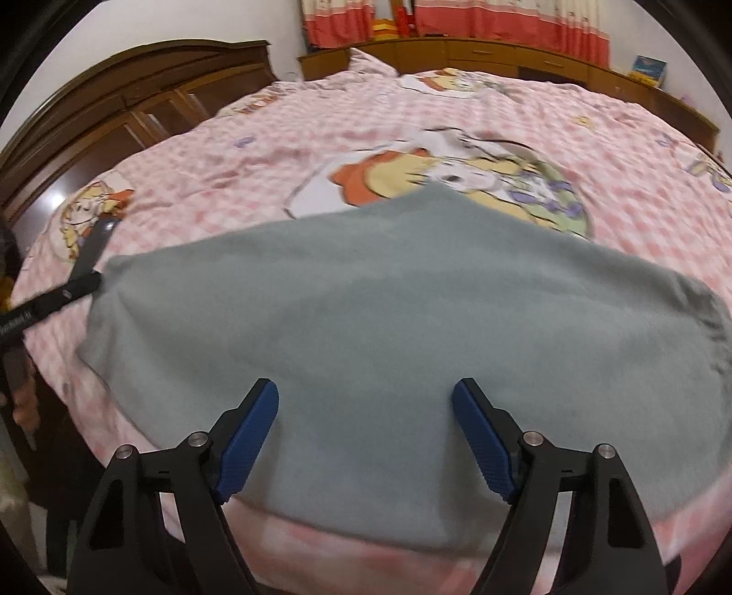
Operator: What's the camera depth reading for the spot at pixel x=295, y=501? Give it in inches. Number only.
Robot: 4.3
Operator: How far away does the spot at pixel x=203, y=320 sit from the point where this was shot? Give it in inches. Number only.
Robot: 6.5
Operator: please estimate depth for the spot at pixel x=562, y=496
Give it in inches. Number only.
Robot: 3.4
Operator: Estimate how far from the lens the spot at pixel x=459, y=429 is. Give it in inches. Number only.
Robot: 4.5
Operator: which one closer to camera, the spot at pixel x=522, y=409 or the spot at pixel x=445, y=208?
Robot: spot at pixel x=522, y=409
Operator: how far away is the spot at pixel x=156, y=384 from the camera in this shot
Give it in inches. Number only.
Robot: 6.1
Operator: Judging from the image, how far is the spot at pixel x=295, y=501 from the spot at pixel x=459, y=429? Give it in inches. Number only.
Robot: 3.3
